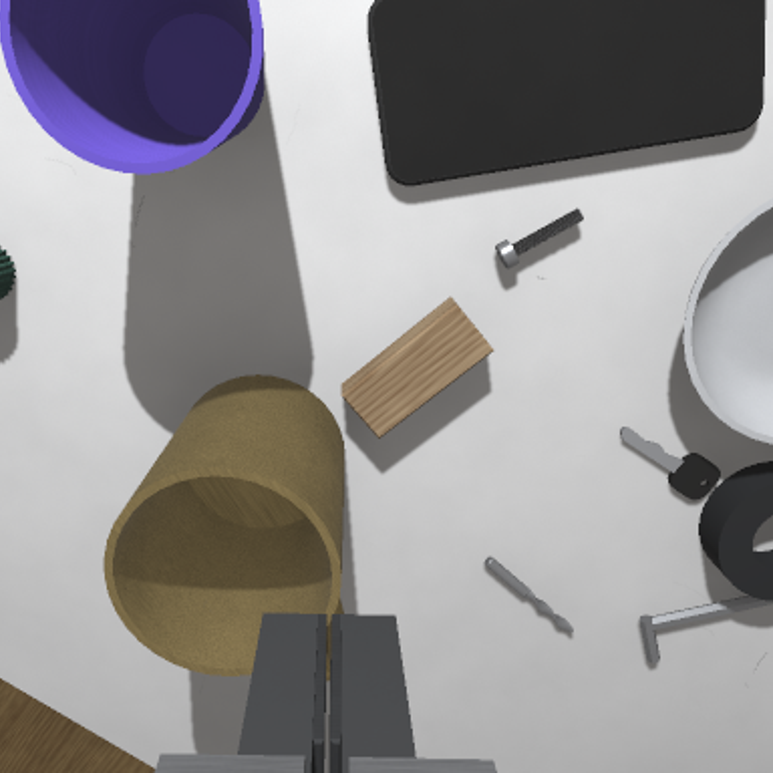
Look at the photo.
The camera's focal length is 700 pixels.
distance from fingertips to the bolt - 0.205 metres
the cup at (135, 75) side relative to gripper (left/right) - left
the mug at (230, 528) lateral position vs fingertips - left 0.048 metres
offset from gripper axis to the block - right 0.035 metres; up 0.024 metres
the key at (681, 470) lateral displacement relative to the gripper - right 0.160 metres
